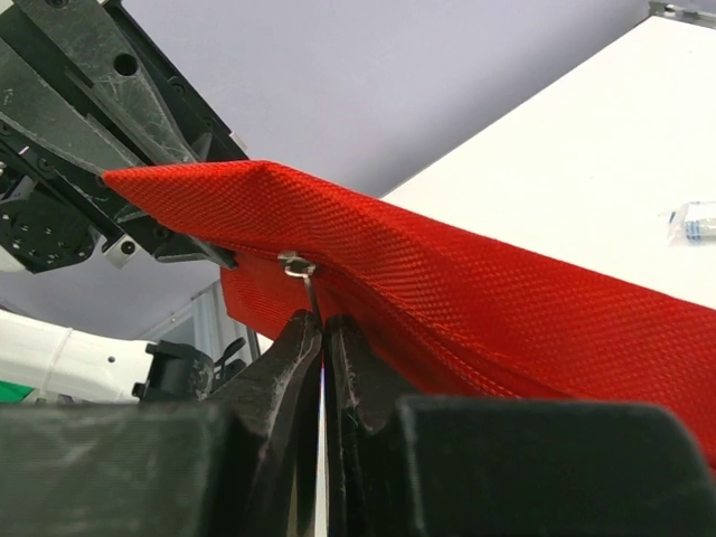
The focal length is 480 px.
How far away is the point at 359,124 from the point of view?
0.699 m

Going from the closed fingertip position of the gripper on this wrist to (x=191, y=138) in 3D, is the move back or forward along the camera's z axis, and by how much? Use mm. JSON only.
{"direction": "forward", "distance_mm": 47}

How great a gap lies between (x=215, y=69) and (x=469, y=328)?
22.84 inches

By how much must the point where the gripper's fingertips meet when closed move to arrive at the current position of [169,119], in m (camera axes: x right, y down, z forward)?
(-0.054, -0.069, 0.012)

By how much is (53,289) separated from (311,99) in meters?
0.476

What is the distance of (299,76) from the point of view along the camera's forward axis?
2.067 feet

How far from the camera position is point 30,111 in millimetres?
156

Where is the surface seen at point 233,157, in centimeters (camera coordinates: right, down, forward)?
(-5.5, -4.9, 20.7)

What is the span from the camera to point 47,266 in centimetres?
30.4

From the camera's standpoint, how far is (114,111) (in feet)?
0.516

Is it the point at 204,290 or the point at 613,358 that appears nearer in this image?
the point at 613,358

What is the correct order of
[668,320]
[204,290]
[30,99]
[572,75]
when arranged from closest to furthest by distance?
[668,320], [30,99], [572,75], [204,290]

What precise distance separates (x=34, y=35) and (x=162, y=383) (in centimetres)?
37.0

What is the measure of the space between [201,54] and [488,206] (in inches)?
15.69

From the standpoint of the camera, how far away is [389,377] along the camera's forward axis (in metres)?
0.094

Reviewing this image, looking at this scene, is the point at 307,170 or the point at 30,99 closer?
the point at 30,99

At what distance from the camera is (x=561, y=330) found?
11.2 centimetres

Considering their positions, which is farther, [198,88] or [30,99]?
[198,88]

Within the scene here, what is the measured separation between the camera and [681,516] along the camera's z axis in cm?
3.1

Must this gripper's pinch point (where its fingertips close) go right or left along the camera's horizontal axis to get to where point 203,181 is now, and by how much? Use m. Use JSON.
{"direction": "left", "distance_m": 0.030}

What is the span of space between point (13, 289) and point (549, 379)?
78.6 cm

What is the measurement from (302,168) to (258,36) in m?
0.191

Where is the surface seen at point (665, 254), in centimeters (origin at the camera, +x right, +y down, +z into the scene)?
(28.3, -1.3, 45.9)

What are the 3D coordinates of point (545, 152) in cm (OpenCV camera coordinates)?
(23.5, -14.6, 61.8)

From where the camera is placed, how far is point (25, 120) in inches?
6.11

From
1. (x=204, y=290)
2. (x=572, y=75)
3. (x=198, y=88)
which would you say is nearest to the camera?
(x=198, y=88)

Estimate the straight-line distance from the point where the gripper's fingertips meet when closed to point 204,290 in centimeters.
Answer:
69.0
